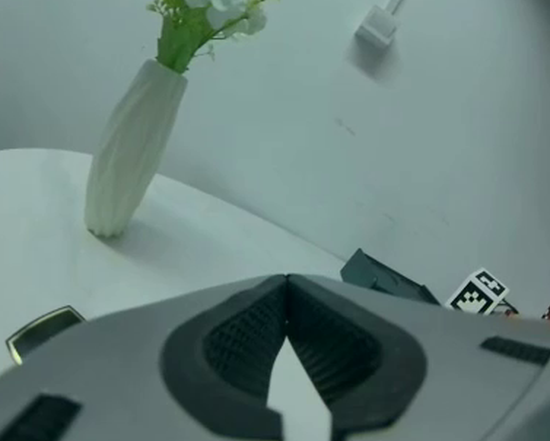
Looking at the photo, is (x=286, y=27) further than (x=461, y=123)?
No

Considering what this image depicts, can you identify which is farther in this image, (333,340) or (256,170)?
(256,170)

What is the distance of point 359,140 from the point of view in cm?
51.0

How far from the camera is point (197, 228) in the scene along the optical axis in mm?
379

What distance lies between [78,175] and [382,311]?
409 mm

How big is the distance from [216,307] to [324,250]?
0.570 m

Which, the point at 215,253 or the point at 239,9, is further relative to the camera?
the point at 215,253

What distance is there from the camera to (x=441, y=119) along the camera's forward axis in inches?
18.86

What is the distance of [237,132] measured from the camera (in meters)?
0.504

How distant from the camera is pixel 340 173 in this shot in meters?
0.542

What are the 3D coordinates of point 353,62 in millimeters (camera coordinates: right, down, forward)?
(198, -384, 432)

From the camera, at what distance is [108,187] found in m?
0.200

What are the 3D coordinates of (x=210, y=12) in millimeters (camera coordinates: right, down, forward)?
(-53, -157, 119)

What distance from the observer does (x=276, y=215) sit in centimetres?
58.6

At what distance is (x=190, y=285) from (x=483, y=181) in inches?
33.57

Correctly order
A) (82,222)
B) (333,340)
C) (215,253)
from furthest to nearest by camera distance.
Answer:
(215,253) → (82,222) → (333,340)

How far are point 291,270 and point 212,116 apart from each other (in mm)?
401

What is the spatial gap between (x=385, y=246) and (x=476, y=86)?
571mm

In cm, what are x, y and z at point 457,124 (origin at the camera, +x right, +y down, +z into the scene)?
(53.6, -25.2, 48.3)

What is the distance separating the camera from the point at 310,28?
40.1 centimetres

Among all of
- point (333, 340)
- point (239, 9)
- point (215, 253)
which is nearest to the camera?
point (333, 340)

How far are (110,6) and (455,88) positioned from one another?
105.3 centimetres

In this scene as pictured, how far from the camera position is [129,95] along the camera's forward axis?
0.546ft
